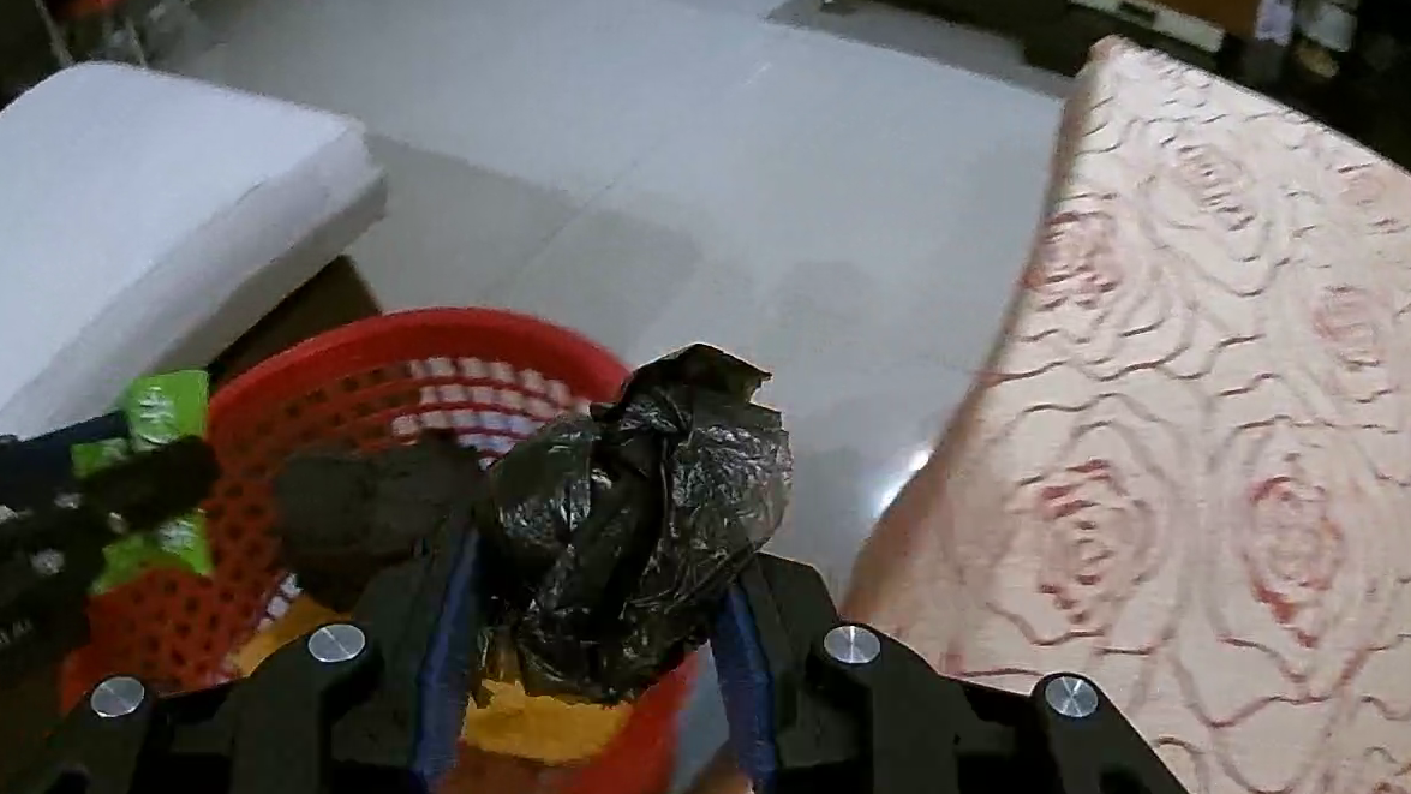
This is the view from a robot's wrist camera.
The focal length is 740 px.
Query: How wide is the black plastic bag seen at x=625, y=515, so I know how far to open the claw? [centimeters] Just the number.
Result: 5.1
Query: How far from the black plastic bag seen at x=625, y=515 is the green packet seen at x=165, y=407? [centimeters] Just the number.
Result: 15.2
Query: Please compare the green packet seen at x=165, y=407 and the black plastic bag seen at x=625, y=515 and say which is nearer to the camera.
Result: black plastic bag
